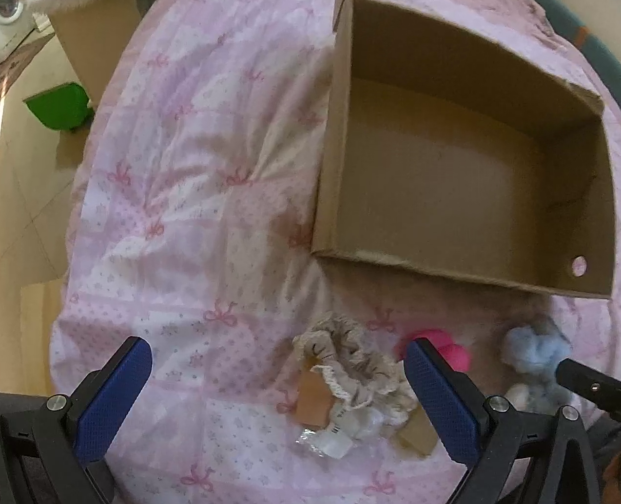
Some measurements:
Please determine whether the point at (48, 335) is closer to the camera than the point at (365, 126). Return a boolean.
False
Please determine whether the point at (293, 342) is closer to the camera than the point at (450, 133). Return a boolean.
True
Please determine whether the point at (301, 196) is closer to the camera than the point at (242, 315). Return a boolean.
False
